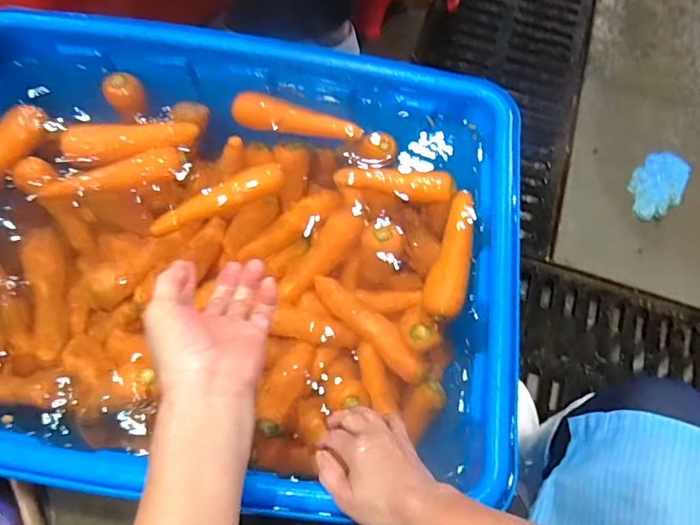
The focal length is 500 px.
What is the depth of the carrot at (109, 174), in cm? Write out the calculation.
Endpoints: (38, 192), (182, 159)
True size: about 18.8 cm
Size in the image = sqrt((182 - 38)^2 + (192 - 159)^2) = 148 px
Distance = focal length * true size / size in the image = 500 * 18.8 / 148 = 63.5 cm
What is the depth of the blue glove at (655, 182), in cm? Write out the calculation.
Endpoints: (658, 152), (658, 220)
True size: about 14.2 cm
Size in the image = 220 - 152 = 68 px
Distance = focal length * true size / size in the image = 500 * 14.2 / 68 = 104.4 cm
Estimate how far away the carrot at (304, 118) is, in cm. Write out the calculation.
Endpoints: (232, 103), (362, 136)
True size: about 18.4 cm
Size in the image = sqrt((362 - 232)^2 + (136 - 103)^2) = 134 px
Distance = focal length * true size / size in the image = 500 * 18.4 / 134 = 68.7 cm
